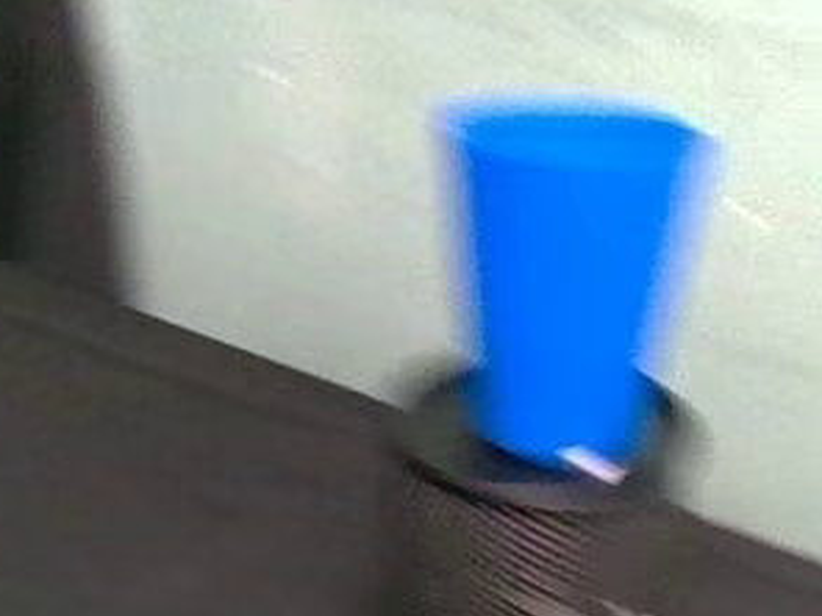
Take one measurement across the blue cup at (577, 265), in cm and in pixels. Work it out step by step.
Real span ~ 9.8 cm
Endpoints: (577, 101), (577, 464)
Span in the image = 464 - 101 = 363 px
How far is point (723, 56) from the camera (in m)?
0.630
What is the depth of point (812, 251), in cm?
63.8
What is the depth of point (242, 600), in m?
0.380
